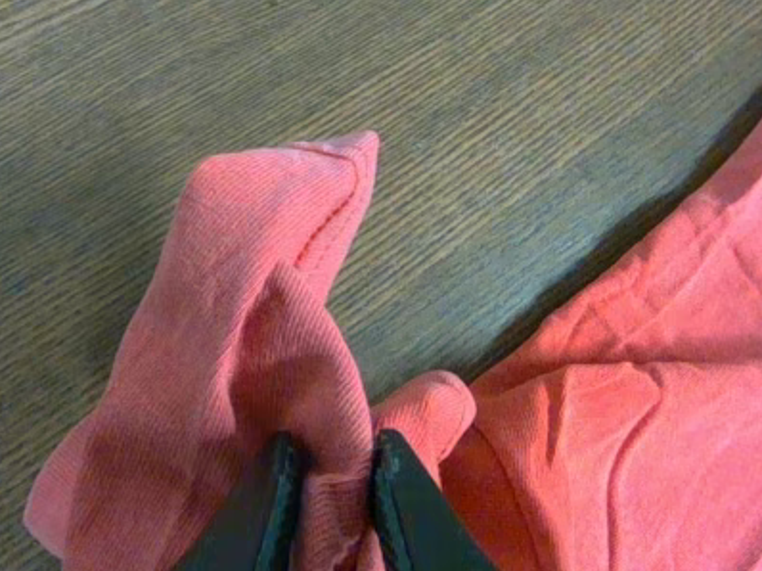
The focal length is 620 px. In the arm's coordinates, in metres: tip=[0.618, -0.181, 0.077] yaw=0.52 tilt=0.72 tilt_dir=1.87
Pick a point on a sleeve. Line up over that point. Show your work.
Sleeve: at (244, 357)
Spot straight below the gripper: (334, 462)
Offset right in the picture ≈ -0.015 m
Offset up in the picture ≈ 0.017 m
Picture right, in the arm's axes = (cos(yaw), sin(yaw)) = (cos(0.52), sin(0.52)) = (0.868, 0.497)
Picture up, in the arm's axes = (-sin(yaw), cos(yaw)) = (-0.497, 0.868)
Move = offset right × picture right + offset up × picture up = -0.015 × (0.868, 0.497) + 0.017 × (-0.497, 0.868) = (-0.021, 0.007) m
Goal = tip + move = (0.618, -0.181) + (-0.021, 0.007) = (0.597, -0.174) m
Length of the move = √((-0.021)² + 0.007²) = 0.022 m
Lined up before the move (within 0.02 m)? 0.022 ≥ 0.02, so no
